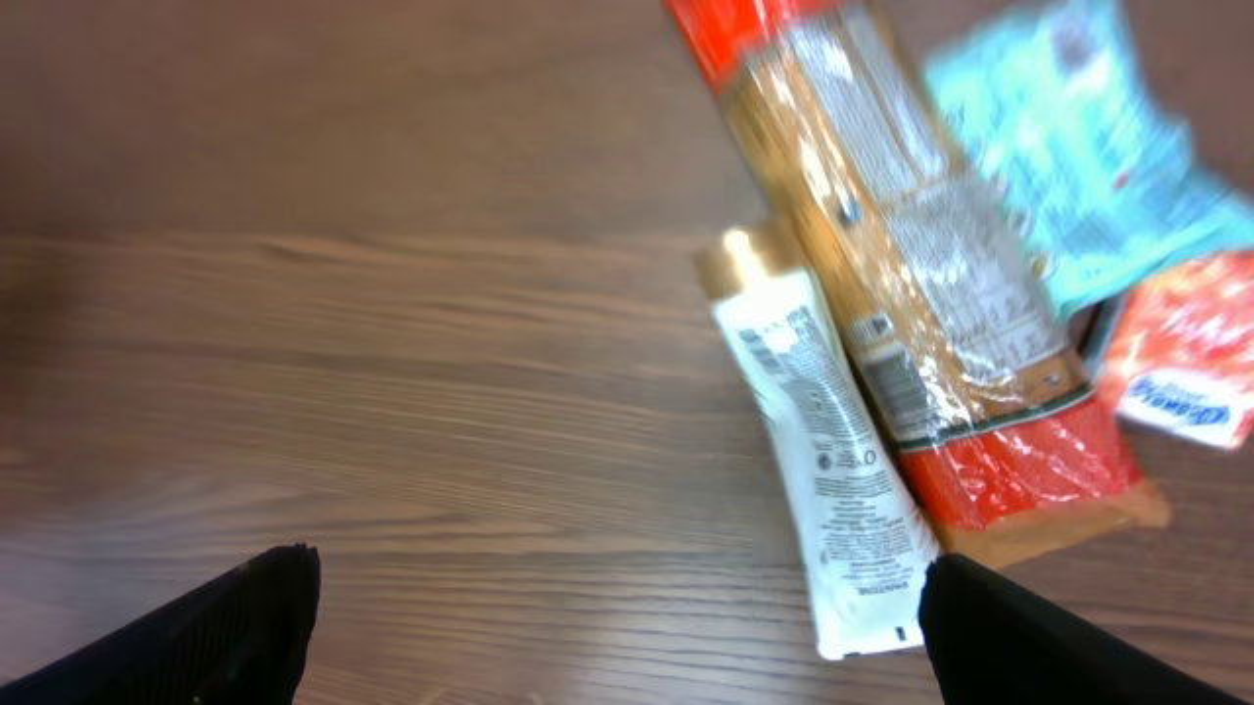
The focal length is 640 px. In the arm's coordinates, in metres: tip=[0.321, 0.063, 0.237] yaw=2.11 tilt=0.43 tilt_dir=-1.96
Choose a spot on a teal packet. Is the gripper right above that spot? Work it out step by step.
Teal packet: at (1121, 212)
Going straight down, the gripper lands at: (748, 379)
Gap right in the picture ≈ 0.149 m
Gap up in the picture ≈ 0.078 m
Picture right, in the arm's axes = (cos(yaw), sin(yaw)) = (cos(2.11), sin(2.11)) = (-0.513, 0.858)
Picture up, in the arm's axes = (-sin(yaw), cos(yaw)) = (-0.858, -0.513)
Move = gap right × picture right + gap up × picture up = 0.149 × (-0.513, 0.858) + 0.078 × (-0.858, -0.513) = (-0.143, 0.088) m
Target = tip + move = (0.321, 0.063) + (-0.143, 0.088) = (0.178, 0.151) m
Length of the move = √((-0.143)² + 0.088²) = 0.168 m
Lined up (within 0.02 m)? 0.168 ≥ 0.02, so no
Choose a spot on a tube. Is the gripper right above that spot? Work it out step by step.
Tube: at (865, 535)
Going straight down, the gripper lands at: (748, 379)
Gap right in the picture ≈ 0.055 m
Gap up in the picture ≈ -0.060 m
Picture right, in the arm's axes = (cos(yaw), sin(yaw)) = (cos(2.11), sin(2.11)) = (-0.513, 0.858)
Picture up, in the arm's axes = (-sin(yaw), cos(yaw)) = (-0.858, -0.513)
Move = gap right × picture right + gap up × picture up = 0.055 × (-0.513, 0.858) + (-0.060) × (-0.858, -0.513) = (0.023, 0.078) m
Target = tip + move = (0.321, 0.063) + (0.023, 0.078) = (0.344, 0.141) m
Length of the move = √(0.023² + 0.078²) = 0.081 m
Lined up (within 0.02 m)? 0.081 ≥ 0.02, so no
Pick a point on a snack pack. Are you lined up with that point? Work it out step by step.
Snack pack: at (1178, 369)
Going straight down, the gripper lands at: (748, 379)
Gap right in the picture ≈ 0.170 m
Gap up in the picture ≈ 0.016 m
Picture right, in the arm's axes = (cos(yaw), sin(yaw)) = (cos(2.11), sin(2.11)) = (-0.513, 0.858)
Picture up, in the arm's axes = (-sin(yaw), cos(yaw)) = (-0.858, -0.513)
Move = gap right × picture right + gap up × picture up = 0.170 × (-0.513, 0.858) + 0.016 × (-0.858, -0.513) = (-0.101, 0.138) m
Target = tip + move = (0.321, 0.063) + (-0.101, 0.138) = (0.220, 0.201) m
Length of the move = √((-0.101)² + 0.138²) = 0.171 m
Lined up (within 0.02 m)? 0.171 ≥ 0.02, so no
